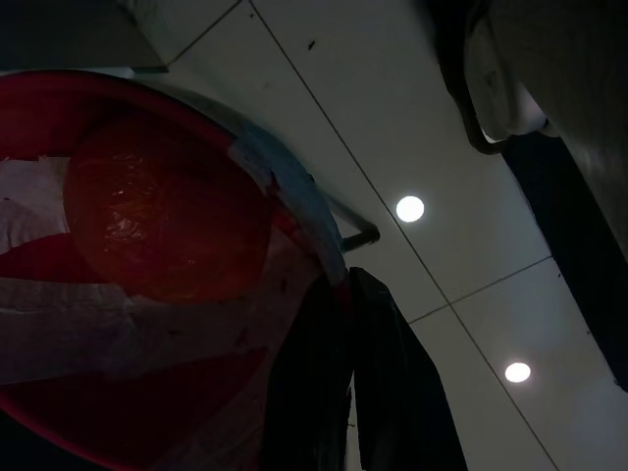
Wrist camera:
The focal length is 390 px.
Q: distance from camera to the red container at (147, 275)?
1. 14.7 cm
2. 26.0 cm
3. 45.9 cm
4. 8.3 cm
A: 1
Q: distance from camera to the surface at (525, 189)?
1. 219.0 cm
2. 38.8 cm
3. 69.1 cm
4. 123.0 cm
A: 3
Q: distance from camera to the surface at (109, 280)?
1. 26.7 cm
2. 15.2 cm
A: 2
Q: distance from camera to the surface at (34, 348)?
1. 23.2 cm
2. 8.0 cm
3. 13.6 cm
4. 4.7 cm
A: 3
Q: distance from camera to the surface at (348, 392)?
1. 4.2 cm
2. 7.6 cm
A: 2
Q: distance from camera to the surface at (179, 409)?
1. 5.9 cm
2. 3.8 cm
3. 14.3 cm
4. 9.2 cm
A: 3
